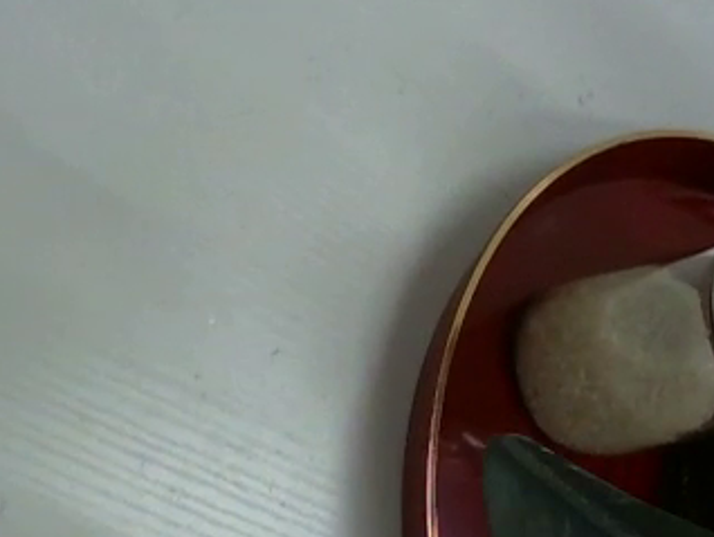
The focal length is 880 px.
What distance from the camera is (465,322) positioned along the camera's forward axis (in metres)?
0.305

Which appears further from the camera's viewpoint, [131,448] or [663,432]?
[663,432]

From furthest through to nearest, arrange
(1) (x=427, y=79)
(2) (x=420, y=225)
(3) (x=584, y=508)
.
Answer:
1. (1) (x=427, y=79)
2. (2) (x=420, y=225)
3. (3) (x=584, y=508)

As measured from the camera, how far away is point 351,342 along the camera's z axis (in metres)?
0.284

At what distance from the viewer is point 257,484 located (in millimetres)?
253

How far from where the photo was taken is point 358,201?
11.87 inches

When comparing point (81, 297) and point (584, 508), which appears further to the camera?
point (81, 297)

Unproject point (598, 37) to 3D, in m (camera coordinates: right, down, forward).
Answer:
(0.099, -0.096, 0.391)

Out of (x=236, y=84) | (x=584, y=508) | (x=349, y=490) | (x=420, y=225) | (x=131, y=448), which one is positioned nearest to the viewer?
(x=584, y=508)

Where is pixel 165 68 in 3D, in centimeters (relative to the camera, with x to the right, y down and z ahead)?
(-6.1, -6.2, 27.7)

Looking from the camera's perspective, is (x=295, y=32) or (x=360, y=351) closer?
(x=360, y=351)

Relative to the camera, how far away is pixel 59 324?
23.6 cm

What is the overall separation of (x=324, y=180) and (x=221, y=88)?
4.5 centimetres

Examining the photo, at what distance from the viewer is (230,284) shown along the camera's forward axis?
10.52 inches

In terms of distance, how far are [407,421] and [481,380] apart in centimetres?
3.2

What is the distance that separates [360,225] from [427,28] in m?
0.089

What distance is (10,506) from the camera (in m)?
0.215

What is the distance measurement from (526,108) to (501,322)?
0.092 metres

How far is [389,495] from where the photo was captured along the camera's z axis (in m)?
0.276

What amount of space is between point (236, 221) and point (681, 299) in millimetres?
132

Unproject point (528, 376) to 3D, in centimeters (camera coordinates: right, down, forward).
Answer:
(5.7, 3.7, 30.1)

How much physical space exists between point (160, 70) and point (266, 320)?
0.278 feet

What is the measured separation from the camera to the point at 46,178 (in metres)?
0.246
